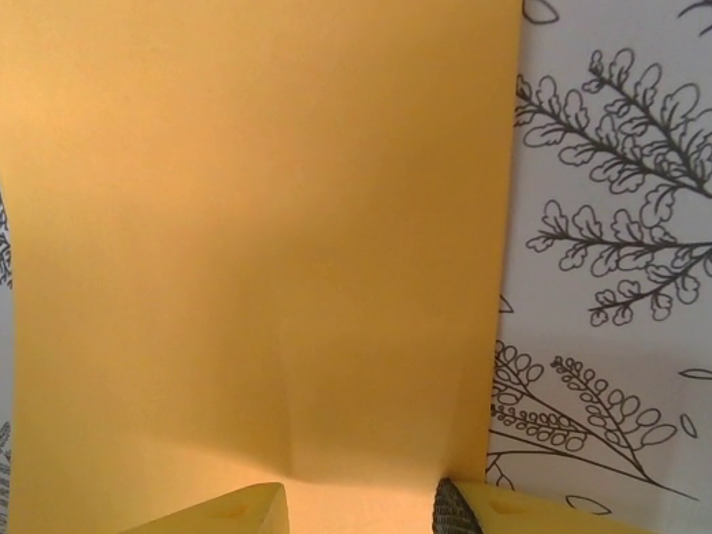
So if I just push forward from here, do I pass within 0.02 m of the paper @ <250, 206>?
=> No
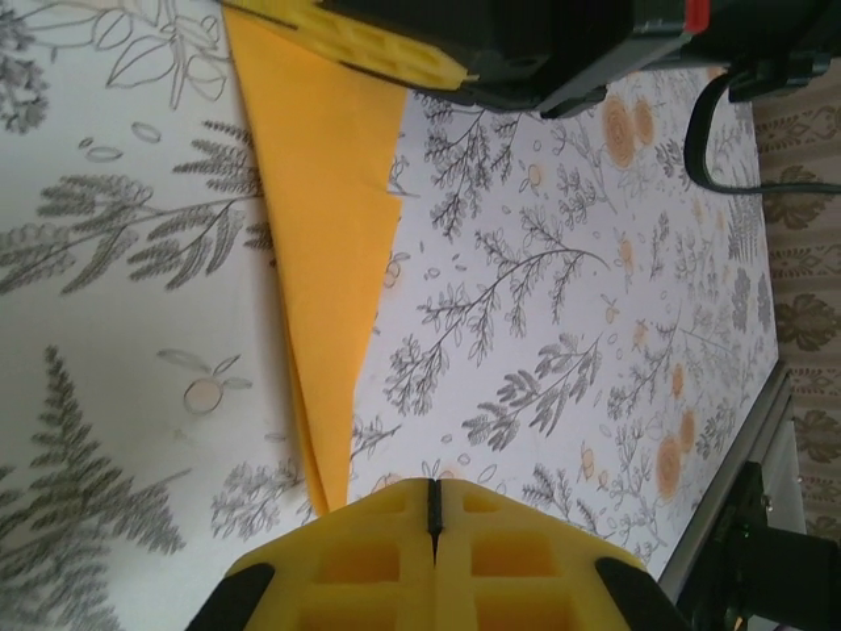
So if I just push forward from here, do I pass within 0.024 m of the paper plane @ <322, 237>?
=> No
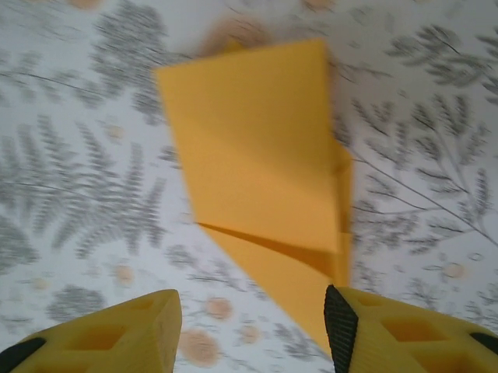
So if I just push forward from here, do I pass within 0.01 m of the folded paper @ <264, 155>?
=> No
